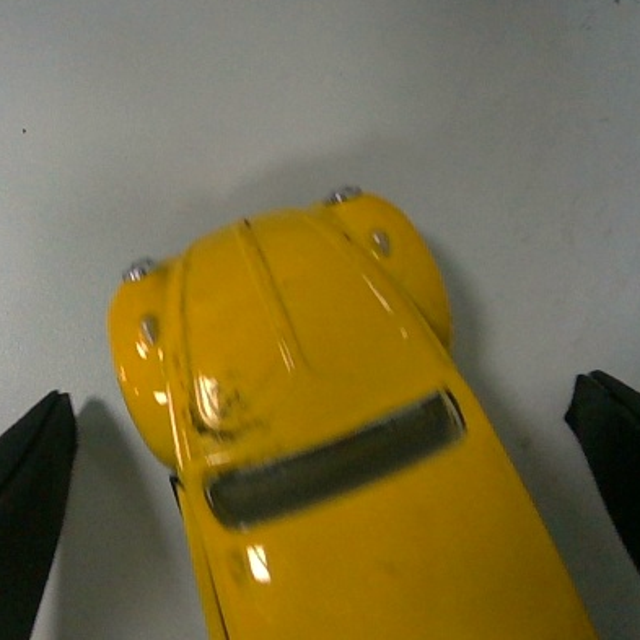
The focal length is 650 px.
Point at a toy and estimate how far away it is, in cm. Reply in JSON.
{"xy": [354, 502], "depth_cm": 7.4}
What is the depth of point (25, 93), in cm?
12.5
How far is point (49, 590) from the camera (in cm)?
9.7
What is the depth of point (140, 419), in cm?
8.6
